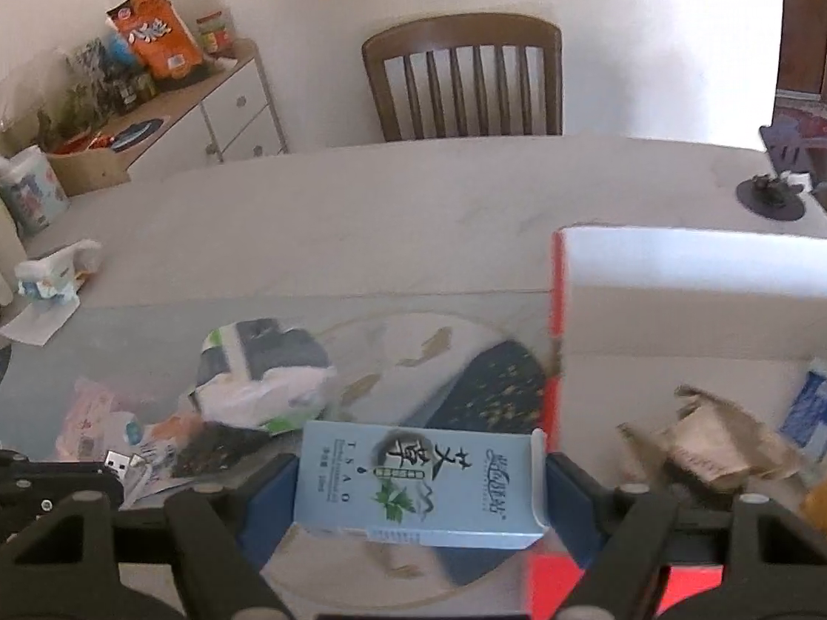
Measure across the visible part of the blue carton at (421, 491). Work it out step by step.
Actual size ~ 2.8 cm
Edge pixels: (419, 544), (424, 429)
Size in the image = sqrt((424 - 419)**2 + (544 - 429)**2) = 115 px
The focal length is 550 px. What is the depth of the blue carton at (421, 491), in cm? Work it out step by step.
Distance = focal length * actual size / size in the image = 550 * 2.8 / 115 = 13.4 cm
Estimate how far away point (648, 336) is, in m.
0.372
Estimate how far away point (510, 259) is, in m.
0.494
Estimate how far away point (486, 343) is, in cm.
42.6
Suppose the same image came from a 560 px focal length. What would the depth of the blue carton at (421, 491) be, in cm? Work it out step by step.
Distance = focal length * actual size / size in the image = 560 * 2.8 / 115 = 13.6 cm
